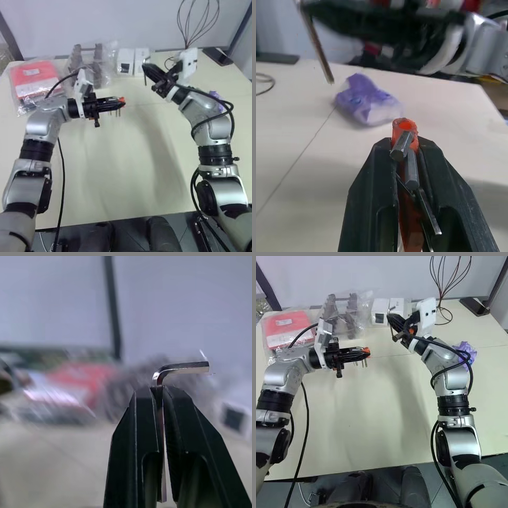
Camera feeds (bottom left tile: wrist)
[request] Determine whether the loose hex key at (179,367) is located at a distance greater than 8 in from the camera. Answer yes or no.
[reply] No
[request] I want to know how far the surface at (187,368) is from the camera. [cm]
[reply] 9.7 cm
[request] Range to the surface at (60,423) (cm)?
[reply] 43.9 cm
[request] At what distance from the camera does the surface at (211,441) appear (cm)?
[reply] 6.3 cm
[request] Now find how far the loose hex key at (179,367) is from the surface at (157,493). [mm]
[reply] 54 mm
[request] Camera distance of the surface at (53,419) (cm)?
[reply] 43.9 cm
